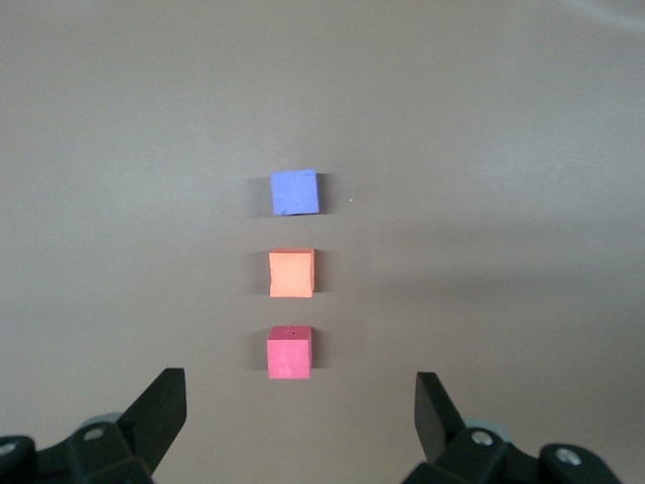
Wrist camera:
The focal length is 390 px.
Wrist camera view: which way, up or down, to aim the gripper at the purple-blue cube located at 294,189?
Go up.
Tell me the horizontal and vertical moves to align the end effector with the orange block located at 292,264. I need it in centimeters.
Shift it 3.6 cm to the left and 0.4 cm up.
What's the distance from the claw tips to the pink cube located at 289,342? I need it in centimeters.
Close to 40.4 cm.
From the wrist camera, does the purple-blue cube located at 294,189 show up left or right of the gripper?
I'm going with left.
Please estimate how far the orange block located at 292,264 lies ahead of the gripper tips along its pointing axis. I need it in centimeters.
37.8 cm forward.
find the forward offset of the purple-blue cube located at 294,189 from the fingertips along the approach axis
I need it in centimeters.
The purple-blue cube located at 294,189 is 37.8 cm ahead.
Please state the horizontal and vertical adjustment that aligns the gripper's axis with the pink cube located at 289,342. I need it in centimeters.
The alignment correction needed for the pink cube located at 289,342 in the gripper's frame is 4.2 cm to the left and 10.9 cm down.
